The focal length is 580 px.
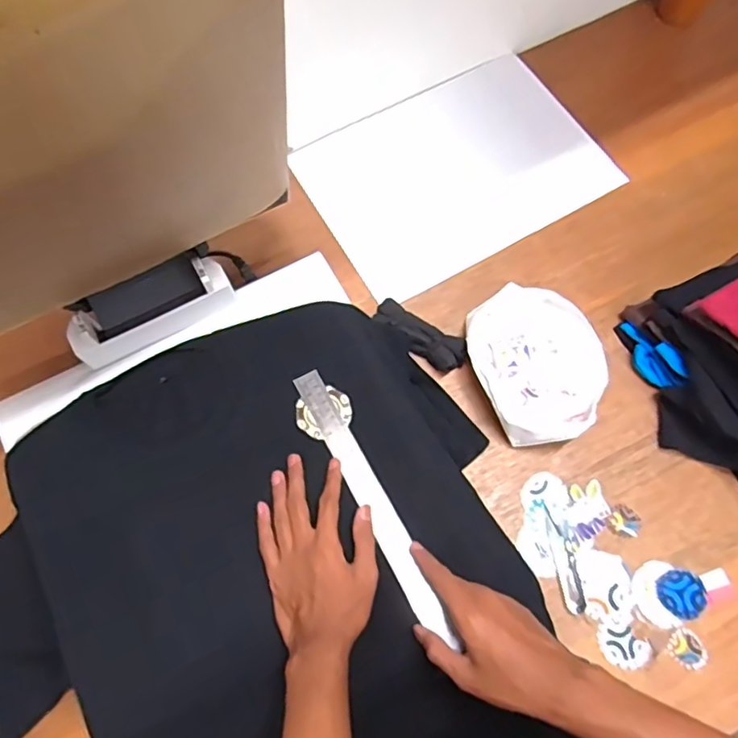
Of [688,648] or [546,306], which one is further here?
[546,306]

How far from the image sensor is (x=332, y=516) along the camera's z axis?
0.565 meters

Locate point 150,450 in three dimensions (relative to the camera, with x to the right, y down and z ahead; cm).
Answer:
(-24.6, 9.2, 65.0)

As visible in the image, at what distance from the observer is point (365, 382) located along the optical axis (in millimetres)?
628

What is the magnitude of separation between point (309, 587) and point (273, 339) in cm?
28.0

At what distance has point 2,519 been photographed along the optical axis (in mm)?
715

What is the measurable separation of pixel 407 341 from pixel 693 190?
1.683 feet

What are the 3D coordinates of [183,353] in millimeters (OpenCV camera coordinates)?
(-212, -18, 660)

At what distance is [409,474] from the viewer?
1.968 feet

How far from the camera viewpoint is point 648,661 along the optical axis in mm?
639

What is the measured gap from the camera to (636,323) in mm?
752

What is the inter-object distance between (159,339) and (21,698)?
42.4cm

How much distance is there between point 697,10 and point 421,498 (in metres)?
0.910

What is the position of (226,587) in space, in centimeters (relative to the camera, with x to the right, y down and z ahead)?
(-16.1, 24.8, 65.4)

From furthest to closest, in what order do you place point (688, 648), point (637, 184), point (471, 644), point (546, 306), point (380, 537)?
point (637, 184), point (546, 306), point (688, 648), point (380, 537), point (471, 644)

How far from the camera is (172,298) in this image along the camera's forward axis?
27.62 inches

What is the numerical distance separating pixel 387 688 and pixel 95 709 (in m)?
0.301

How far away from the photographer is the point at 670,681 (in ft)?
2.076

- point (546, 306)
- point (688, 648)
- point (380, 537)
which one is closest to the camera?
point (380, 537)

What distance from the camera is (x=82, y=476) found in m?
0.612

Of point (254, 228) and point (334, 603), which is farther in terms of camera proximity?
point (254, 228)

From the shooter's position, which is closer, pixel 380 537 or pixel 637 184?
pixel 380 537

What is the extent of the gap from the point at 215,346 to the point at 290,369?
0.295 ft
